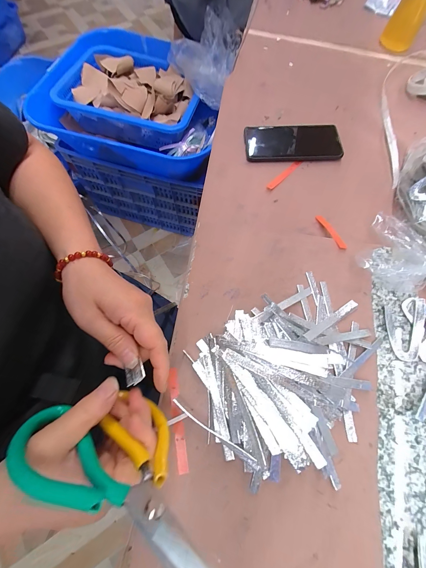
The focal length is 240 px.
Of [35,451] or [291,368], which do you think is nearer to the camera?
[35,451]

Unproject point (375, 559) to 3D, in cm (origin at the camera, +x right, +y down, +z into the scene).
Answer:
(14.9, 25.4, 22.1)

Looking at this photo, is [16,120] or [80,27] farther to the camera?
[80,27]

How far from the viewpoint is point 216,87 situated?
0.73m

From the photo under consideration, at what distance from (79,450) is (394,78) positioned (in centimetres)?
79.0

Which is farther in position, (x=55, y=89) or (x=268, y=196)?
(x=55, y=89)

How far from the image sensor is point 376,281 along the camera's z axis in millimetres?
313

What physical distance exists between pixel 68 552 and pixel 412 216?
4.253 ft

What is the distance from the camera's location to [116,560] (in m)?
0.75

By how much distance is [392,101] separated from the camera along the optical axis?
1.589 ft

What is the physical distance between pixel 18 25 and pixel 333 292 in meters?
2.37

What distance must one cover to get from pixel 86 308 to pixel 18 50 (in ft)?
7.44

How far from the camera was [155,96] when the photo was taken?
0.76 meters

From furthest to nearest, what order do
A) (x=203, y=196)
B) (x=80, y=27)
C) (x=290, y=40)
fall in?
(x=80, y=27) → (x=290, y=40) → (x=203, y=196)

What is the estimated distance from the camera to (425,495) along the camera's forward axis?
0.24 m

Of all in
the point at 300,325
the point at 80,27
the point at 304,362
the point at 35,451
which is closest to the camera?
the point at 35,451

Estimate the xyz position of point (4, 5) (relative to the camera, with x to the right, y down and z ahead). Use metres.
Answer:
(-1.237, -1.655, 1.424)

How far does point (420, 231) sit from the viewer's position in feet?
1.09

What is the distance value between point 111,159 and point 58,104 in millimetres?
200

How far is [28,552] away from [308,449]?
1.15m

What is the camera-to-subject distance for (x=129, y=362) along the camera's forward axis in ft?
0.69

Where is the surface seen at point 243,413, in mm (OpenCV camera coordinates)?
(29, 122, 226)

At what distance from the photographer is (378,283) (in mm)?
312
